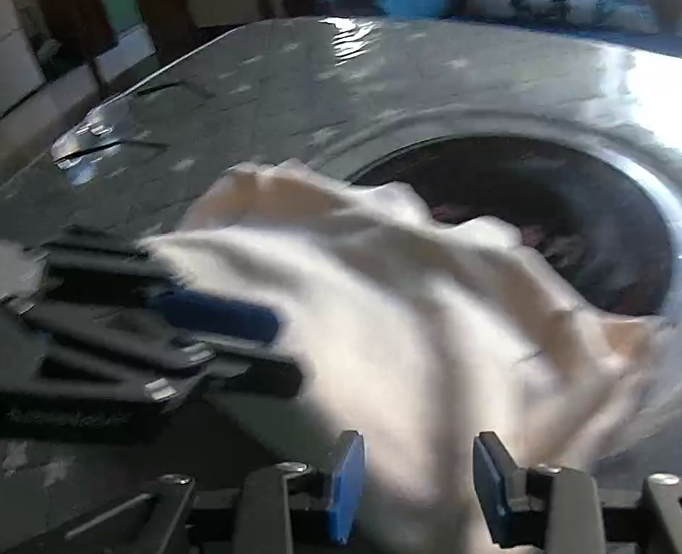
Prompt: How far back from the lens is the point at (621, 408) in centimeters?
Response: Looks like 20.3cm.

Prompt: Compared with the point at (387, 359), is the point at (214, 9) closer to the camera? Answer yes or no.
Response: No

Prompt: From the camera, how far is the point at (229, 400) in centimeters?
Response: Estimated at 23.7cm.

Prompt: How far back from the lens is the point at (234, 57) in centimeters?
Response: About 68.5cm.

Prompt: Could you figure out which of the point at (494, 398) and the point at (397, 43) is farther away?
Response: It's the point at (397, 43).

